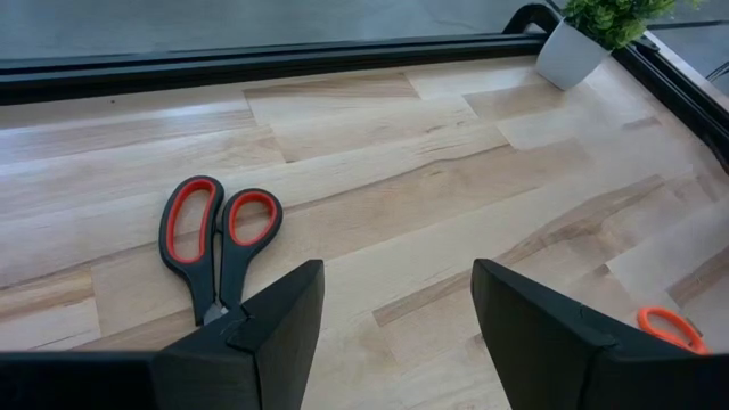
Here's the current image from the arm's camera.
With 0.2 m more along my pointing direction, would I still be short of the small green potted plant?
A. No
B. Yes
B. Yes
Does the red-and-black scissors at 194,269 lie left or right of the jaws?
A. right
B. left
B. left
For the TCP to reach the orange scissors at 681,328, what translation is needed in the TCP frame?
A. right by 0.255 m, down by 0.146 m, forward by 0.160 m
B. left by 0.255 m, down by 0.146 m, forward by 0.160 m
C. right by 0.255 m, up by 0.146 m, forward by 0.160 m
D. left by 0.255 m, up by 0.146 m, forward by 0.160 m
A. right by 0.255 m, down by 0.146 m, forward by 0.160 m
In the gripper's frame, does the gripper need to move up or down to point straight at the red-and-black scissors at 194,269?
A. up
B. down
B. down
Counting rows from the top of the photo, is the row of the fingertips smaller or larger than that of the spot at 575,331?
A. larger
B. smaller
B. smaller
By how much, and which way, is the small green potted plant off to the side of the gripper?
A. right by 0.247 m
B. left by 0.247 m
A. right by 0.247 m
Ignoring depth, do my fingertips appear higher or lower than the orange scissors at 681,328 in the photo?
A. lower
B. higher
B. higher
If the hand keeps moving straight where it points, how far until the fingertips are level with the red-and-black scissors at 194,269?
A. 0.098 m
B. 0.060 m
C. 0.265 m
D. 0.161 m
A. 0.098 m
